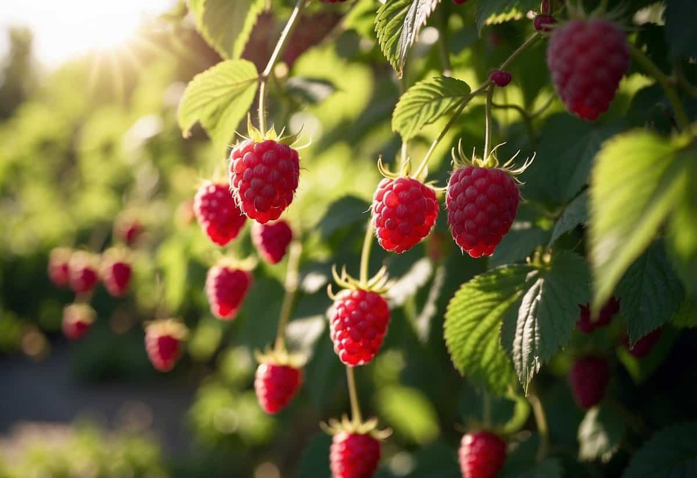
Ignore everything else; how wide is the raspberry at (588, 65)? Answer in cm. 1.9 cm.
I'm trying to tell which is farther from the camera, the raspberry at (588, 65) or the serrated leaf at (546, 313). The serrated leaf.
